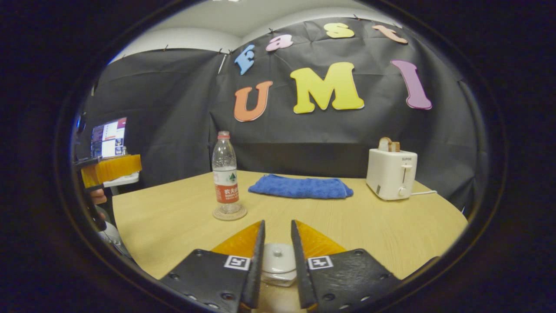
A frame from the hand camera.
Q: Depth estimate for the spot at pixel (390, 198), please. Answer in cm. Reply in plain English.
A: Maybe 33.0 centimeters.
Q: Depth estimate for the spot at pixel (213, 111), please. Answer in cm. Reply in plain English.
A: Maybe 117.9 centimeters.
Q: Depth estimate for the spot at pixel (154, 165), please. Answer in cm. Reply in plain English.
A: Maybe 85.5 centimeters.
